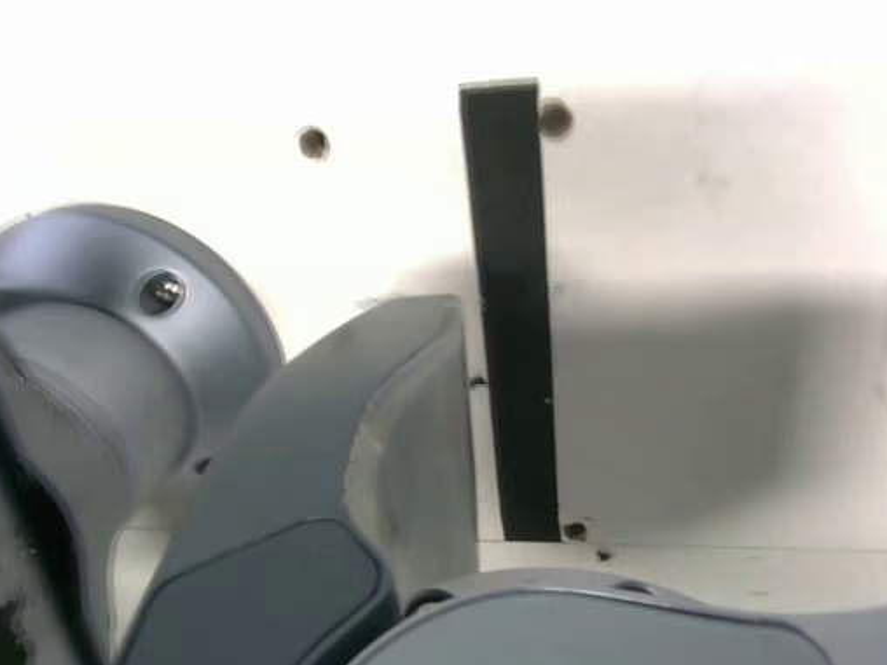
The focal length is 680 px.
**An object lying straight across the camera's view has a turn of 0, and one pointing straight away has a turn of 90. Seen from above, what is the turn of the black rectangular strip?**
around 83°

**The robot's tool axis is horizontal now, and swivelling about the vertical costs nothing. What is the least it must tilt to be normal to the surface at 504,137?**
around 90°

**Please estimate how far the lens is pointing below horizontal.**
around 62°

